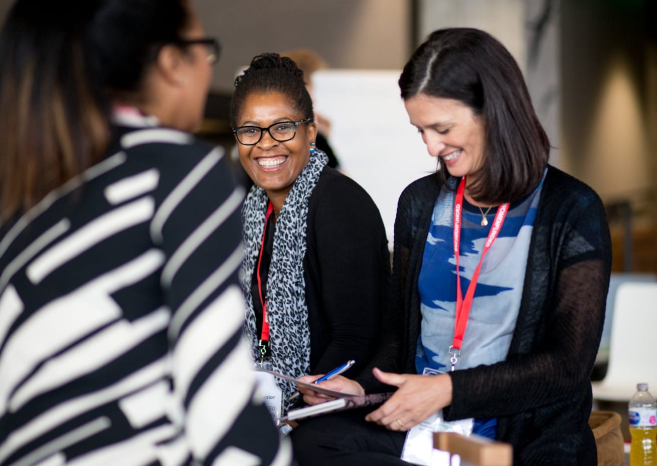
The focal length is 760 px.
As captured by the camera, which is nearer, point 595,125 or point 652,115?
point 595,125

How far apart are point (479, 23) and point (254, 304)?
5185 mm

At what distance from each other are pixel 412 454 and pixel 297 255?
74cm

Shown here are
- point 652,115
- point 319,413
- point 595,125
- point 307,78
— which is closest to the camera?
point 319,413

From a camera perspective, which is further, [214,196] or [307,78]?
[307,78]

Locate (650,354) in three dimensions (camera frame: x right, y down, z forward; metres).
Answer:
(1.60, 0.60, 3.79)

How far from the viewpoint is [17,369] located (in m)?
1.07

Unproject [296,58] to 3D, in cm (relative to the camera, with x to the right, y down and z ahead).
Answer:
(-18, -98, 427)

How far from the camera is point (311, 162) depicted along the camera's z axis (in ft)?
8.22

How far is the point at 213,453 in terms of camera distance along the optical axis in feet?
3.43

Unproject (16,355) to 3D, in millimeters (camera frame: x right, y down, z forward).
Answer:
(-437, 172, 1068)

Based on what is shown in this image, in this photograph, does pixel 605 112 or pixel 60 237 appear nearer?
pixel 60 237

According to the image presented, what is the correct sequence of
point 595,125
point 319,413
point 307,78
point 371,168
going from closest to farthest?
point 319,413 < point 307,78 < point 371,168 < point 595,125

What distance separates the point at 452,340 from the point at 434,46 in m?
0.72

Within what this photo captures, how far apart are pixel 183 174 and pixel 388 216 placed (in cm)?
481

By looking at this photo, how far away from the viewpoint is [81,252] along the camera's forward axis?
105cm

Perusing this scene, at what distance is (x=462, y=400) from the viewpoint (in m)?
1.67

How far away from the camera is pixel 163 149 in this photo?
3.53ft

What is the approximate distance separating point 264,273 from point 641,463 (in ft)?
4.84

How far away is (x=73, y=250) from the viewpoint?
1.05 m

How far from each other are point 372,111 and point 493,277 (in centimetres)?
425

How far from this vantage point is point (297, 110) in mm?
2463

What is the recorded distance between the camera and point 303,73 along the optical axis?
2.65 metres
